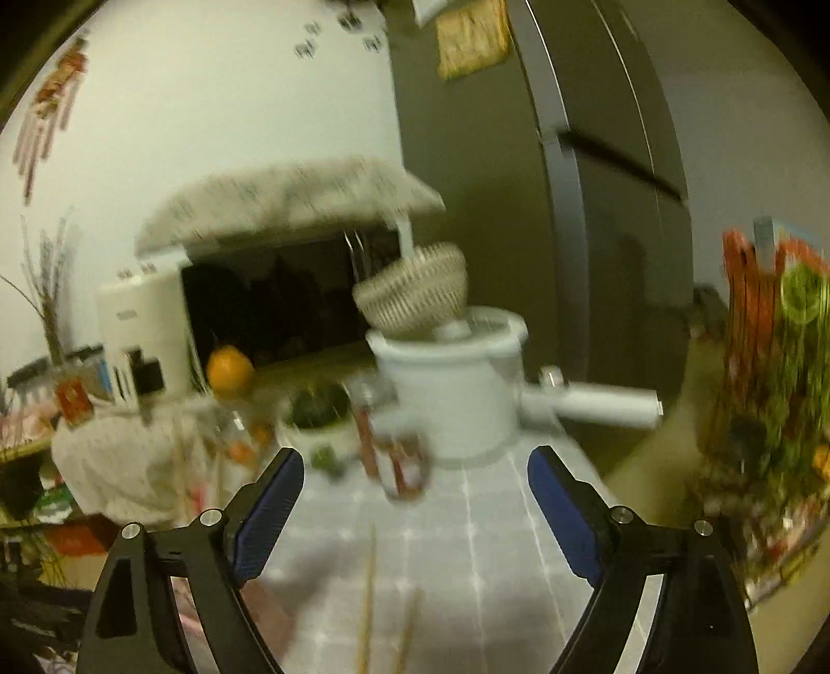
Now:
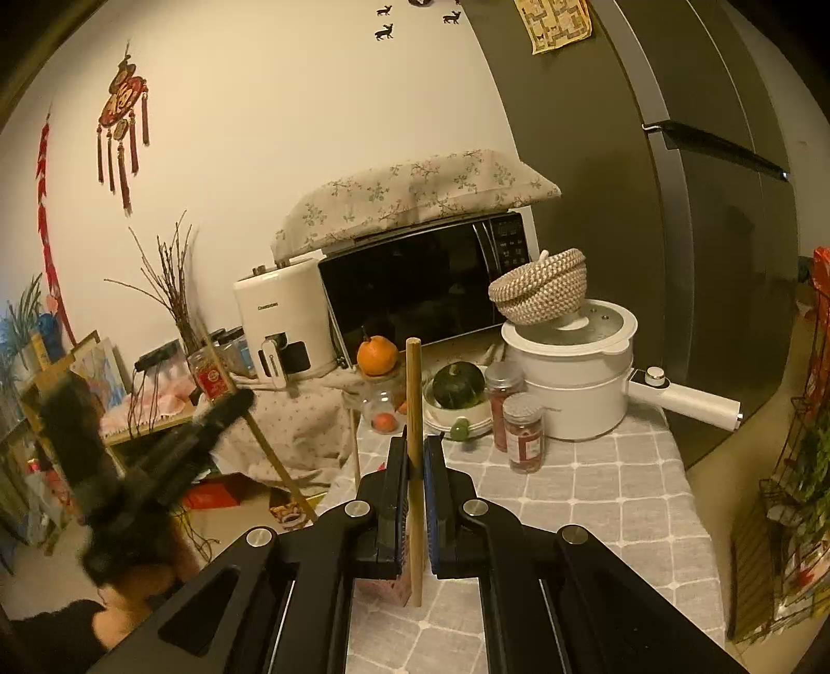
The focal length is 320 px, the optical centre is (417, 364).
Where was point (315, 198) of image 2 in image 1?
[187, 192]
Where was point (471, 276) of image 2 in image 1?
[343, 295]
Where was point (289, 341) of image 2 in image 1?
[146, 359]
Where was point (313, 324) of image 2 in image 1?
[171, 341]
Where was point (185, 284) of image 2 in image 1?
[59, 290]
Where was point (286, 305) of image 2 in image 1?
[145, 316]
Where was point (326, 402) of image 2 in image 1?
[180, 431]
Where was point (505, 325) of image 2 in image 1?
[372, 334]
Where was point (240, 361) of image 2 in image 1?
[100, 382]
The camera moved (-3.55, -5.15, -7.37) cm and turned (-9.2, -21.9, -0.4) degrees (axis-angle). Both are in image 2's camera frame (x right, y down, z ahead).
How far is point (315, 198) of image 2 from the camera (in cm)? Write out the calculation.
Same point in image 1: (187, 192)
Lens distortion: too large to triangulate
Depth ≈ 53.1 cm
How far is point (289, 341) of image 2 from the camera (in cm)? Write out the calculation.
Same point in image 1: (146, 359)
Lens distortion: too large to triangulate
Depth ≈ 70.7 cm
